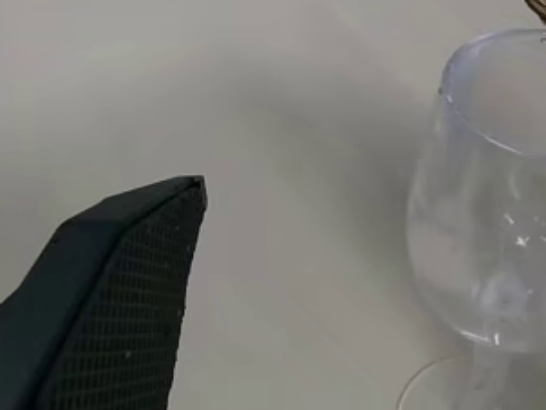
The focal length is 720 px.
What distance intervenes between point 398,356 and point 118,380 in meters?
0.259

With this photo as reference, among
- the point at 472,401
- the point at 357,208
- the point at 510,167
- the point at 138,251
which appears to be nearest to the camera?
the point at 138,251

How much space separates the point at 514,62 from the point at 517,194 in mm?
43

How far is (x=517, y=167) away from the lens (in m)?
0.169

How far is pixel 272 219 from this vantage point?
0.384 meters

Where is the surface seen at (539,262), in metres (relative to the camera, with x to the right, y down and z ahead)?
(0.071, 0.016, 0.184)

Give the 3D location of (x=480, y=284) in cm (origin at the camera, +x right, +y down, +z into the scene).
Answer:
(5.8, 2.2, 19.5)

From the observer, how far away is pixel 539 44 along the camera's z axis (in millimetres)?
190

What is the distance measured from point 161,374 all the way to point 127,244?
2.0 centimetres

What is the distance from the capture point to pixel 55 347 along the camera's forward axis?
2.58 inches

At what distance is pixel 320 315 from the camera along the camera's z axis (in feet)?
1.115

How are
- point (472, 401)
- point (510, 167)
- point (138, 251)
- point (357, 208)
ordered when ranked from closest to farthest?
point (138, 251) → point (510, 167) → point (472, 401) → point (357, 208)

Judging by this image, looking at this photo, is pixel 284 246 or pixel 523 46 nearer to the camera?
pixel 523 46

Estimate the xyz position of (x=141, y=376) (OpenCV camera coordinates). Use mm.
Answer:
(-14, 19, 82)

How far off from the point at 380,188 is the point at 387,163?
0.021 metres

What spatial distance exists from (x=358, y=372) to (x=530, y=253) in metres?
0.150

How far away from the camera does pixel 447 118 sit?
179 millimetres

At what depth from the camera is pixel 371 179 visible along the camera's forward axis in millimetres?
398

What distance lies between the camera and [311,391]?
1.029ft

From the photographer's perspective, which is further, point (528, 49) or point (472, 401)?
point (472, 401)

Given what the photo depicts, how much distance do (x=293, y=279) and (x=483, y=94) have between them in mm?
180

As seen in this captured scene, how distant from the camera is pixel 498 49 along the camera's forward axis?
0.630 ft
